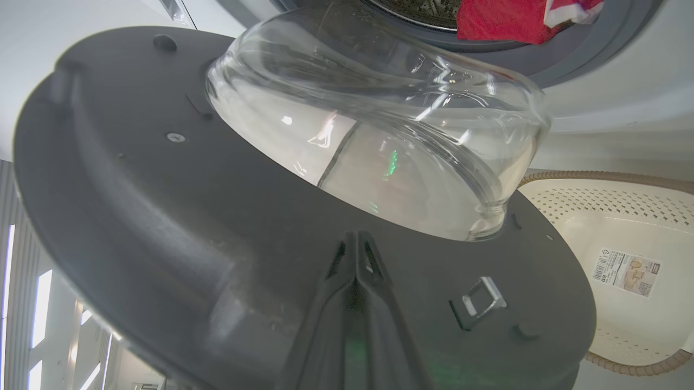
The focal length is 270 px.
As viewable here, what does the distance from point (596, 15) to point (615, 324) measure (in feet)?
1.306

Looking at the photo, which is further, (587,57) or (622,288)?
(622,288)

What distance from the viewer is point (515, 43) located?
289 millimetres

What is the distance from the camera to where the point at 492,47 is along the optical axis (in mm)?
313

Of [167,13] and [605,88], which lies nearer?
[605,88]

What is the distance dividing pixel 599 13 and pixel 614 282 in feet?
1.278

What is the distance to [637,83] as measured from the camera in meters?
0.227

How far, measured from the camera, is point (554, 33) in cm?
25.4

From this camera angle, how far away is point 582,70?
24.5cm

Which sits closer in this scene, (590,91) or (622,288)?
(590,91)

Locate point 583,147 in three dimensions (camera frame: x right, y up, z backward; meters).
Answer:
(0.335, 0.067, -0.362)

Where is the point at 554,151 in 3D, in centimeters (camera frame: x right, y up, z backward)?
(31.9, 6.5, -39.7)

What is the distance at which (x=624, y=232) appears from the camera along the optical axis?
0.384 metres

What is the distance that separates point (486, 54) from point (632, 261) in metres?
0.369

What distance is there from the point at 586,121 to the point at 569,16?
14.9 centimetres

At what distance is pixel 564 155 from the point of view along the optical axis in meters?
0.386

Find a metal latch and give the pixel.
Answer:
(480, 300)

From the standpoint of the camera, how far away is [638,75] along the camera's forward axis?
0.217 m
